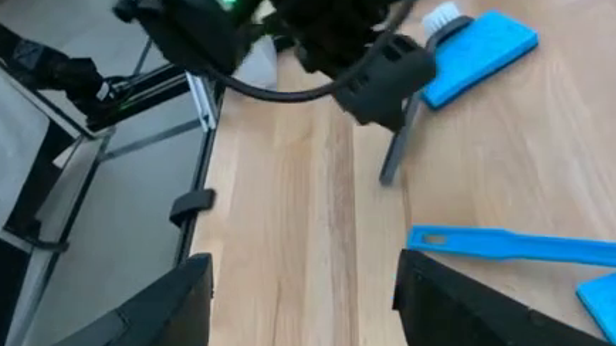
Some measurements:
If this photo were printed as a transparency, would the blue sponge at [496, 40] appear on the left or right when viewed face-down?
left
Which side of the gripper, from the camera's view, would a correct description put the blue sponge on, left or right?
right
